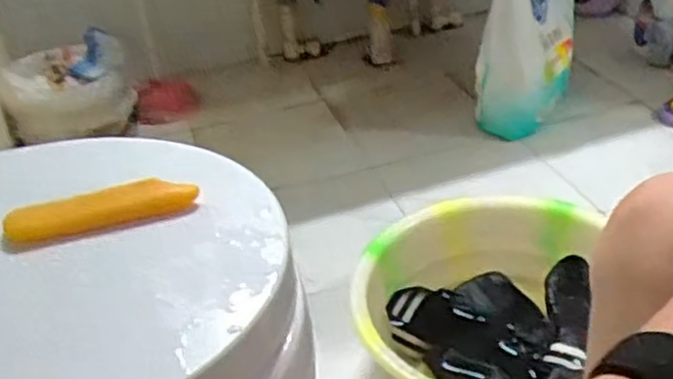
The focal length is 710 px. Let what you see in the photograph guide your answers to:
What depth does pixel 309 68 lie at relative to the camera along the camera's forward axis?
1411 millimetres

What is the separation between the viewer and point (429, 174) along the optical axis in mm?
1271

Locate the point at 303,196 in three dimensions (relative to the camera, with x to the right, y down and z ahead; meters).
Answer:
(-0.056, 0.012, 1.206)

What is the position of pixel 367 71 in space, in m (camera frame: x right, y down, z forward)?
(0.065, -0.243, 1.475)

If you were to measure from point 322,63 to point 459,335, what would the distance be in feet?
2.377

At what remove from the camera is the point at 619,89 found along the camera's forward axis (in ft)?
4.558

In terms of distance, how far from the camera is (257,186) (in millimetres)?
529

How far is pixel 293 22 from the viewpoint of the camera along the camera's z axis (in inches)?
58.52

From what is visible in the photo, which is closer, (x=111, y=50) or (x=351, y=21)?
(x=111, y=50)

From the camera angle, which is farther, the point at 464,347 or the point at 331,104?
the point at 331,104

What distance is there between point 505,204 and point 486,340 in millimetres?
203

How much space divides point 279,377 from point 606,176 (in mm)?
973

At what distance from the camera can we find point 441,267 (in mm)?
966

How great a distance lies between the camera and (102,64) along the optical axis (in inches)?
47.46

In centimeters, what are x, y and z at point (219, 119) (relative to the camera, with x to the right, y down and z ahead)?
(-21.0, -12.5, 127.8)

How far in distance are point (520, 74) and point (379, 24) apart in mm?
396

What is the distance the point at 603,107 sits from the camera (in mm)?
1372

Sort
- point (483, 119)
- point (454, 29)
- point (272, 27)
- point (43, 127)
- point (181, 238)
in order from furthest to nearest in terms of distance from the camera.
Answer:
point (454, 29) → point (272, 27) → point (483, 119) → point (43, 127) → point (181, 238)

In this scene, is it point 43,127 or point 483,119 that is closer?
point 43,127

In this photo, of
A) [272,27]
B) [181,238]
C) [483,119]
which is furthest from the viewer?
[272,27]

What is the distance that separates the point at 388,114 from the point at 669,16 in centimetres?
60.2

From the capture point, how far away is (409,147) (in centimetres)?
129.4

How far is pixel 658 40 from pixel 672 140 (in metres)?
0.244
